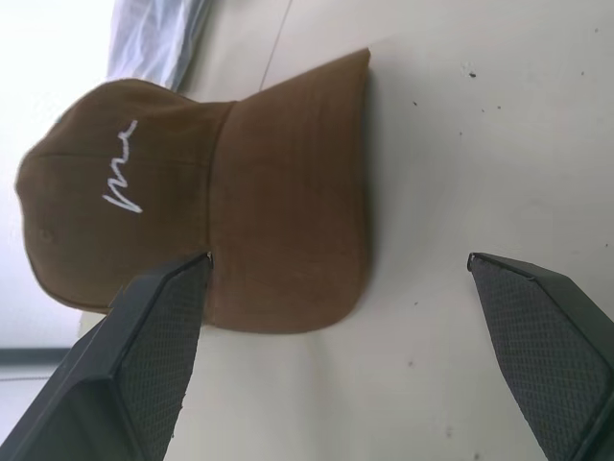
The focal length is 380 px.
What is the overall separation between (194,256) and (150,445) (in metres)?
0.042

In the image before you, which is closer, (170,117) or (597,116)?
(597,116)

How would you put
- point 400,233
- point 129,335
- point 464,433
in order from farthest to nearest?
point 400,233 → point 464,433 → point 129,335

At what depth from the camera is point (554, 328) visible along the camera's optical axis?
0.069 m

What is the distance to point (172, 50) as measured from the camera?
371mm

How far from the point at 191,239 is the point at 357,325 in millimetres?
77

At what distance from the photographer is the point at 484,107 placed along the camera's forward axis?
0.126 meters

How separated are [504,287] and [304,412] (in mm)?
109

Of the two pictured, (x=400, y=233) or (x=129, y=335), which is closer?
(x=129, y=335)

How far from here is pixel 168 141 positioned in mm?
167

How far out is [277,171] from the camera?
0.152 meters

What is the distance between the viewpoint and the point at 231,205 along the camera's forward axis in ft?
0.512

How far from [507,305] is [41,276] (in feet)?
0.682

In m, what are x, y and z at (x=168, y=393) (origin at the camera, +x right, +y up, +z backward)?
(-0.027, -0.031, -0.072)

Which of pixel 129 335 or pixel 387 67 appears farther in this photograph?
pixel 387 67

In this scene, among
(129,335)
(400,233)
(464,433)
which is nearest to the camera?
(129,335)

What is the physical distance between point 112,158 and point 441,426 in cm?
15.9

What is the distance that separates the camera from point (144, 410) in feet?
0.205

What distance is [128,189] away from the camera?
16.1 cm

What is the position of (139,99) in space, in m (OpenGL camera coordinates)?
(-0.087, 0.069, -0.196)

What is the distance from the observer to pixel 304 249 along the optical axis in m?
0.145

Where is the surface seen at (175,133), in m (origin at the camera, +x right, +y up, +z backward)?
(-0.059, 0.044, -0.169)

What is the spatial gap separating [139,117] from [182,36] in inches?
9.42
